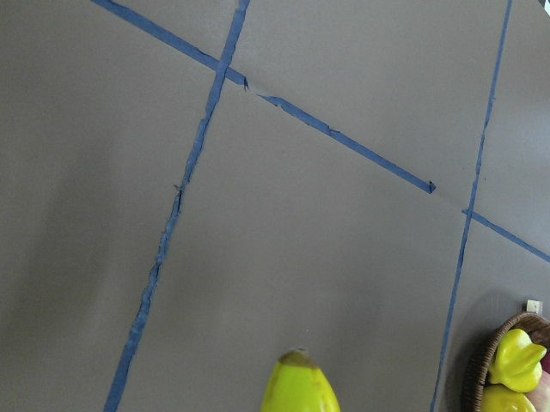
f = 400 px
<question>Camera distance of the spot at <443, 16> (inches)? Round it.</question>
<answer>It's 20 in away.</answer>
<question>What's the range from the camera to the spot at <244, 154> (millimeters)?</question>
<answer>353 mm from the camera.</answer>
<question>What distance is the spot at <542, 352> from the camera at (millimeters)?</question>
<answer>Looks like 511 mm.</answer>
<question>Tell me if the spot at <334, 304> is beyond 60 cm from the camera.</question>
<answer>no</answer>
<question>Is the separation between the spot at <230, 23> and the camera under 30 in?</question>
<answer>yes</answer>
